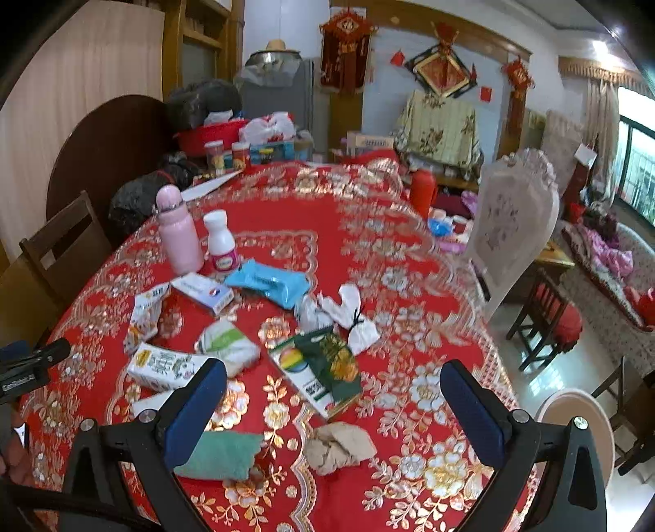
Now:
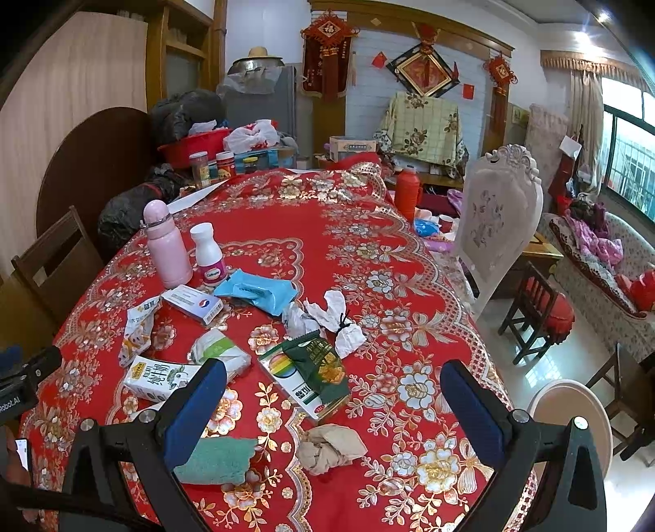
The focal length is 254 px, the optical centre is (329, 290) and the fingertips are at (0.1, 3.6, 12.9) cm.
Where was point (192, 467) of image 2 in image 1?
[193, 462]
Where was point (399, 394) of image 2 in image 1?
[410, 395]
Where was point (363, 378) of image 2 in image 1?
[375, 377]
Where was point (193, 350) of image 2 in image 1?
[201, 340]
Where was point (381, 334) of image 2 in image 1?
[394, 332]
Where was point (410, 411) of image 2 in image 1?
[421, 412]
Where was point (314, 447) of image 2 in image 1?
[323, 446]
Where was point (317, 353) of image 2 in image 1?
[330, 349]
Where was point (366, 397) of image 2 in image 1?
[377, 396]
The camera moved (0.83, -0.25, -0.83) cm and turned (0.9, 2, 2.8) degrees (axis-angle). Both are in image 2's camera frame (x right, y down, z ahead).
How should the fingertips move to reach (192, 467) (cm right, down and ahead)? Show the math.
Same point in image 1: (193, 462)
Lens distortion: too large to triangulate
Depth ≈ 17.3 cm
Right of the camera ≈ -13.2 cm
Down from the camera ≈ 17.2 cm
From the fingertips = (right, down, depth) - fingertips = (-13.2, 17.2, 17.3) - (0.1, 3.6, 12.9) = (-13.3, 13.6, 4.4) cm
Would the fingertips close on that exact spot? no
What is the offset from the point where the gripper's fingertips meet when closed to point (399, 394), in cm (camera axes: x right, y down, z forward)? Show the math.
Same point in image 1: (410, 395)
Lens distortion: too large to triangulate
Depth ≈ 27.7 cm
Right of the camera ≈ 8.4 cm
Down from the camera ≈ 12.5 cm
From the fingertips = (right, down, depth) - fingertips = (8.4, 12.5, 27.7) - (0.1, 3.6, 12.9) = (8.3, 8.9, 14.8) cm
Would the fingertips close on that exact spot? no
